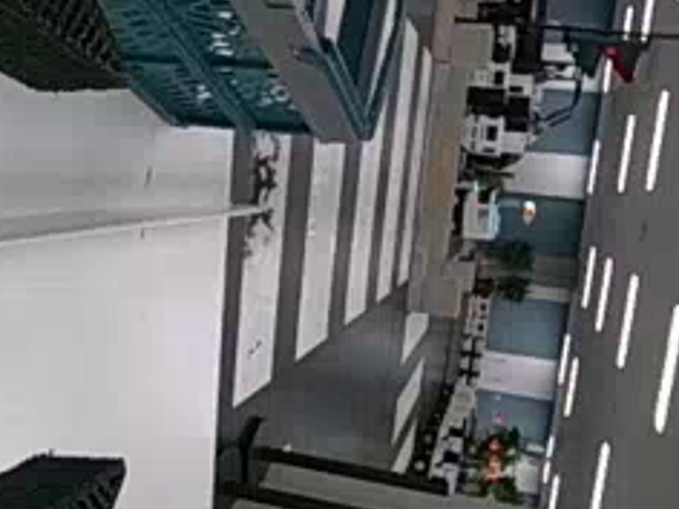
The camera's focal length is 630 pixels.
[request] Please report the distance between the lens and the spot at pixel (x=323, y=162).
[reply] 330.4 cm
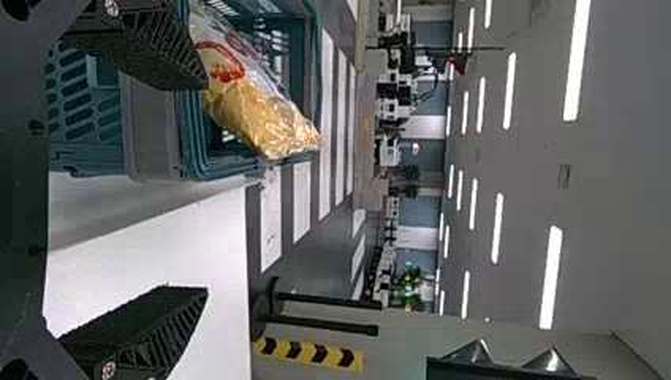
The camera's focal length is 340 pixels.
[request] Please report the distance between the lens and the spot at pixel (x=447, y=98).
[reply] 1318.8 cm
